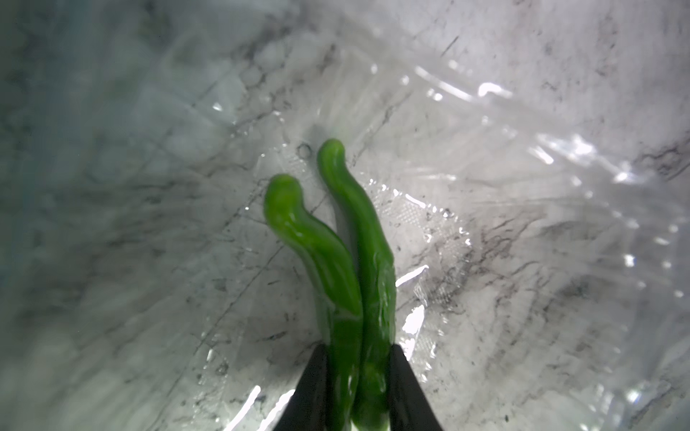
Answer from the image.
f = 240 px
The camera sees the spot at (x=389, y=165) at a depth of 9 centimetres.
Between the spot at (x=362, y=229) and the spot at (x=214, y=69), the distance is 7 centimetres.
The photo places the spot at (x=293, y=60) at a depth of 8 centimetres.
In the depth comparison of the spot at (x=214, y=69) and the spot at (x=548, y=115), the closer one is the spot at (x=214, y=69).
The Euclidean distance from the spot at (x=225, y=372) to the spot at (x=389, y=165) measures 9 centimetres.
